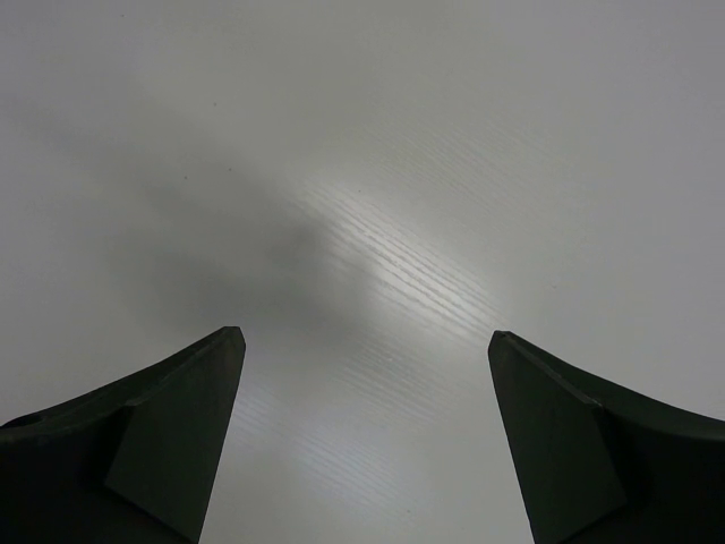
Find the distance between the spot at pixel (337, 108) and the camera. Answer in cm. 28.7 centimetres.
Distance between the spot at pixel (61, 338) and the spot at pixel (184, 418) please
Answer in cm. 23.2 centimetres.
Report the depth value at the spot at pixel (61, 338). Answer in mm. 278 millimetres.
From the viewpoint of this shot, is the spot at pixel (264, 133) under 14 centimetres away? Nope.
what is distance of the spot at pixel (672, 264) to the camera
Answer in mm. 326 millimetres.
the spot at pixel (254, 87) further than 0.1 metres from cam Yep.
